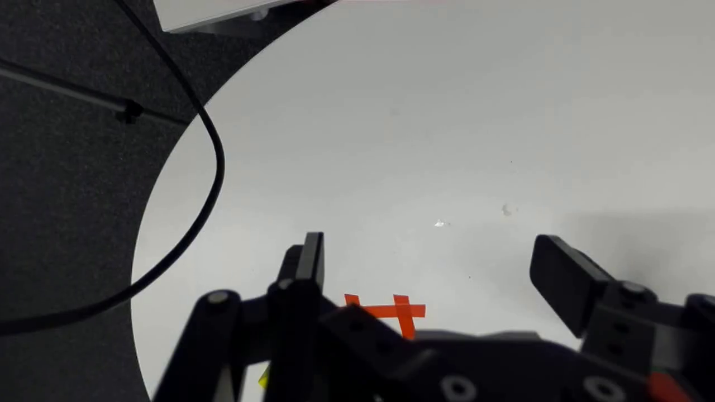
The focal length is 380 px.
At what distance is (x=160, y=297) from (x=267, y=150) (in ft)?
1.019

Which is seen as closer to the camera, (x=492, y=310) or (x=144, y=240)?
(x=492, y=310)

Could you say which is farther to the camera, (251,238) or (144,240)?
(144,240)

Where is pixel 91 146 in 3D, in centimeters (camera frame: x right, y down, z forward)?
(-100.1, -20.8, 147.2)

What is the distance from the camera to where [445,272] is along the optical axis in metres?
0.436

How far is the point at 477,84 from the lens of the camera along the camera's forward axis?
14.22 inches

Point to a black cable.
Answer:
(218,162)

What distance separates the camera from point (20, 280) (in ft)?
6.097

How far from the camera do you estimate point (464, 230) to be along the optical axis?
16.29 inches

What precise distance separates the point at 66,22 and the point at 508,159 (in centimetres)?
161.1

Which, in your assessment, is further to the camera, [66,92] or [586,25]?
[66,92]

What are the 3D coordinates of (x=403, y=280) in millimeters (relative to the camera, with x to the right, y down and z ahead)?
(61, 95, 455)

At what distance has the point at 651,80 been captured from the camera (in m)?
0.324

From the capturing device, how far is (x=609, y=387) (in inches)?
2.75

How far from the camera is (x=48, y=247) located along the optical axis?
5.659 ft

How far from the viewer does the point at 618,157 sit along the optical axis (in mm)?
350

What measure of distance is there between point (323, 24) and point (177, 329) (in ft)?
1.622

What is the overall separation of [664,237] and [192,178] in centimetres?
51.9
